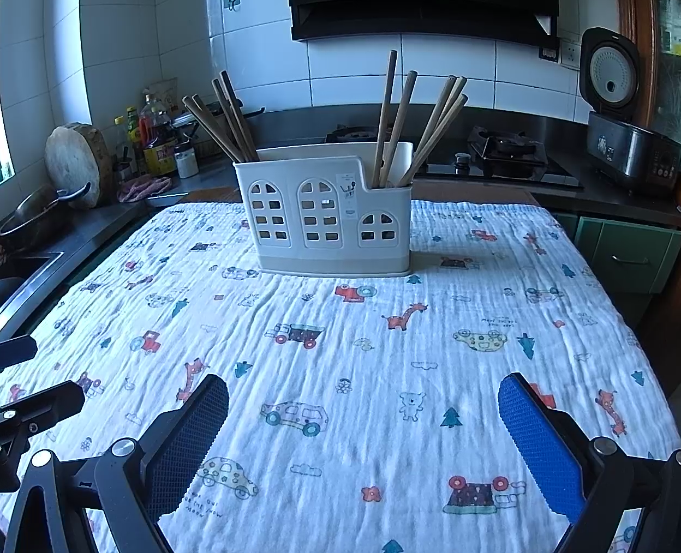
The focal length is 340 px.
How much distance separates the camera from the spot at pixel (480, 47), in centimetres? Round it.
Around 86cm
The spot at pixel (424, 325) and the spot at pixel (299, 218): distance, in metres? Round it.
Around 0.17m
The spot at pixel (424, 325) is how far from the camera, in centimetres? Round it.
Around 31cm
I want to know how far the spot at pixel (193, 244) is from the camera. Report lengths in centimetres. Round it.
Around 50cm
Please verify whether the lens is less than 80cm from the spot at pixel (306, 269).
Yes
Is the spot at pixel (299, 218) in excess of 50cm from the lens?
No
